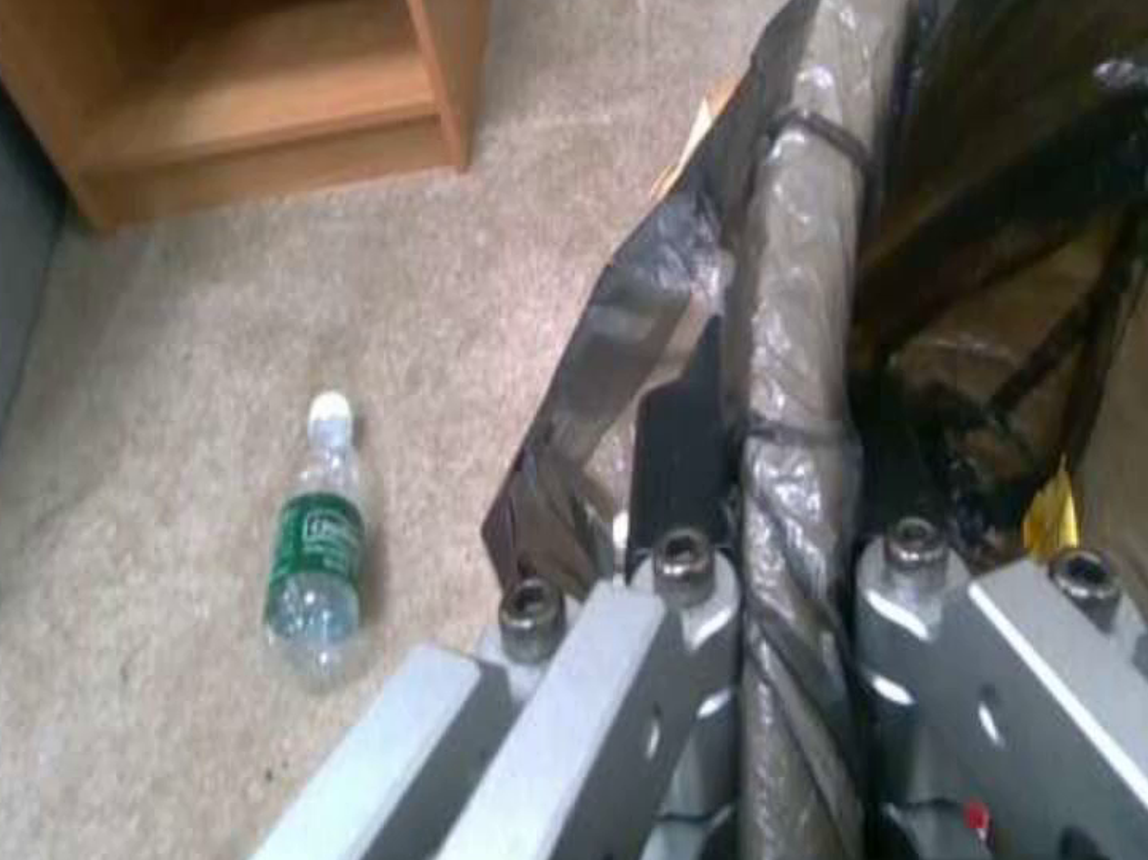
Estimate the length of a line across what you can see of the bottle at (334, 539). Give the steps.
True span ≈ 6.1 cm
Edge pixels: (278, 534), (365, 543)
Span in pixels = √((365 - 278)² + (543 - 534)²) = 87 px
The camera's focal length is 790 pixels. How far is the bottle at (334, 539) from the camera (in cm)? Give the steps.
Distance from the camera = focal length × true span / span in pixels = 790 × 6.1 / 87 = 55.4 cm
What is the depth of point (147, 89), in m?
0.854
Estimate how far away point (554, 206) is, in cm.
78.2
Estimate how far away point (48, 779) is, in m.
0.531
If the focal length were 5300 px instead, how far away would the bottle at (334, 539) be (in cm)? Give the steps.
Distance from the camera = focal length × true span / span in pixels = 5300 × 6.1 / 87 = 371.6 cm
